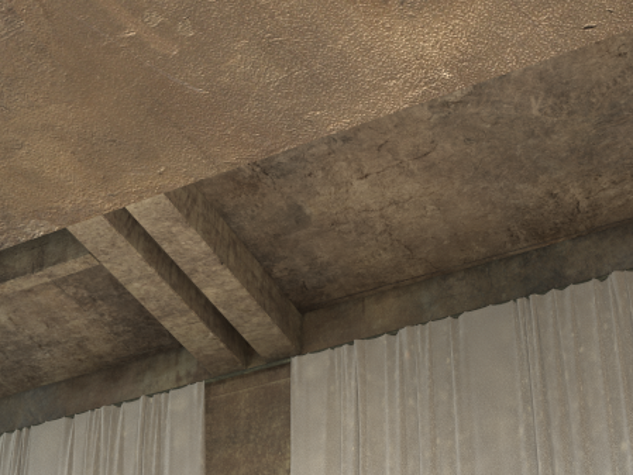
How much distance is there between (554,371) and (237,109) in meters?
8.95

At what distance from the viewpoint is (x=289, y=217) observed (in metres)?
12.9

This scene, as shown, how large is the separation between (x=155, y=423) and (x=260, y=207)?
296 centimetres

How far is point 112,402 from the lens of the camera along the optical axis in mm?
14720

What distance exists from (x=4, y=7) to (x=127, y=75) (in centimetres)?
40

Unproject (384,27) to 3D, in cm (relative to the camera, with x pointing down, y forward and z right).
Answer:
(-55, 356, 17)

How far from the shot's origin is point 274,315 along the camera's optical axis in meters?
13.5

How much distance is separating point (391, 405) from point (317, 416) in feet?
2.71

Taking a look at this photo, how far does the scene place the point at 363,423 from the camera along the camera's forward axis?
41.9 feet

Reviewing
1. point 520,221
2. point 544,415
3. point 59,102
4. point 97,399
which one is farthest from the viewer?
point 97,399

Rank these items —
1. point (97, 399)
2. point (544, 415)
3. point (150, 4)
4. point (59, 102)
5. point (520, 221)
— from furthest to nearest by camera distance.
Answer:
point (97, 399) → point (520, 221) → point (544, 415) → point (59, 102) → point (150, 4)

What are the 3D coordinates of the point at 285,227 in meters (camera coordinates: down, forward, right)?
(-0.09, 13.03, -0.32)

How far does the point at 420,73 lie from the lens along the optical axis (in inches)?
146

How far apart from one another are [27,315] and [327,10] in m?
11.2

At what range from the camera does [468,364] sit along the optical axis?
1270cm

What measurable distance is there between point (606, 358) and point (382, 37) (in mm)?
9065

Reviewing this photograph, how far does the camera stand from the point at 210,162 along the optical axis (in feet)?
13.0

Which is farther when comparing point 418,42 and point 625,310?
point 625,310

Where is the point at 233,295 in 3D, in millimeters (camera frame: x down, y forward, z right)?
(590, 12997, -856)

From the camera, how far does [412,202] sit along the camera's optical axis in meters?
12.8

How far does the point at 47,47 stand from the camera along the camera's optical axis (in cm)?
357

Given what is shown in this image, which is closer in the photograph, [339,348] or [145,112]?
[145,112]

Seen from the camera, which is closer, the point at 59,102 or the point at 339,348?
the point at 59,102
